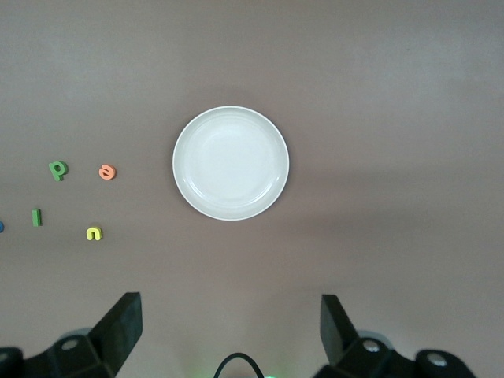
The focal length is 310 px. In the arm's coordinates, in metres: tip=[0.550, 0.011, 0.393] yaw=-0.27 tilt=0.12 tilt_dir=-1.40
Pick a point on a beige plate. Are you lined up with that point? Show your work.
Beige plate: at (231, 163)
Going straight down, the gripper lands at: (233, 173)
Gap right in the image ≈ -0.004 m
Gap up in the image ≈ 0.019 m
Image right, in the arm's axes = (cos(yaw), sin(yaw)) = (cos(-0.27), sin(-0.27)) = (0.964, -0.267)
Image up, in the arm's axes = (-sin(yaw), cos(yaw)) = (0.267, 0.964)
Move = gap right × image right + gap up × image up = -0.004 × (0.964, -0.267) + 0.019 × (0.267, 0.964) = (0.001, 0.019) m
New position = tip + move = (0.550, 0.011) + (0.001, 0.019) = (0.551, 0.030) m
Distance to move = √(0.001² + 0.019²) = 0.019 m
Lined up (within 0.02 m)? 0.019 < 0.02, so yes
